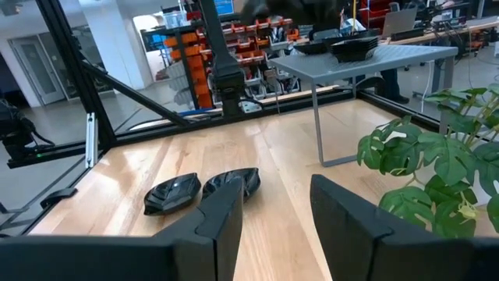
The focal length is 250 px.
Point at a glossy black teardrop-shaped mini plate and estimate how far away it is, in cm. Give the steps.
Location: (170, 196)
Opposite edges: (145, 206), (200, 184)
Apparent size = √((200 - 145)² + (206 - 184)²) = 59 px
Actual size ≈ 8.7 cm
Depth = focal length · actual size / apparent size = 250 · 8.7 / 59 = 36.9 cm
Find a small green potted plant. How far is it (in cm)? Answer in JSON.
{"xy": [449, 162], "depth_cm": 22.8}
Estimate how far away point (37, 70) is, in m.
3.935
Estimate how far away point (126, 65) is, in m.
3.910
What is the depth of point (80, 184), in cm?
53.1
